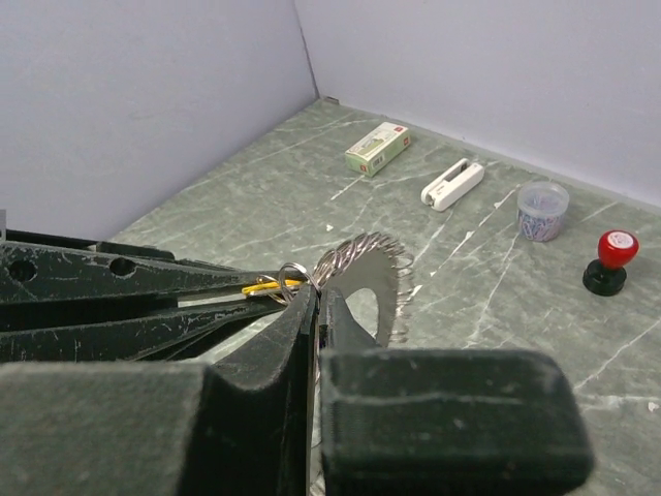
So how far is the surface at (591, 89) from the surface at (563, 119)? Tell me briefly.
Estimated: 57mm.
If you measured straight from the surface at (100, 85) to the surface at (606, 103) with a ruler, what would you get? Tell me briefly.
They're about 736mm apart.
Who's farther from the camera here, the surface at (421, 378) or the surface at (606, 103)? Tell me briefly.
The surface at (606, 103) is deeper.
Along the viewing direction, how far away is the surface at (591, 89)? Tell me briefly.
Roughly 519mm from the viewpoint.
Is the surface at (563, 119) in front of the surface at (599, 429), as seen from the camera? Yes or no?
no
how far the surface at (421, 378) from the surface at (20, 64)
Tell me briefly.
approx 742mm
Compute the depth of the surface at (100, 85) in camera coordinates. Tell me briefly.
Looks like 638mm.
